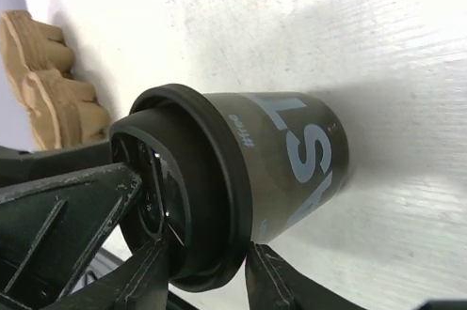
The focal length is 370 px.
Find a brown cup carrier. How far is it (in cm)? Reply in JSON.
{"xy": [66, 114], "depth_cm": 38.5}
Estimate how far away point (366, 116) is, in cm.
18.3
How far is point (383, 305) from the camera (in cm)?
20.3
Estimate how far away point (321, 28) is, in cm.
19.0
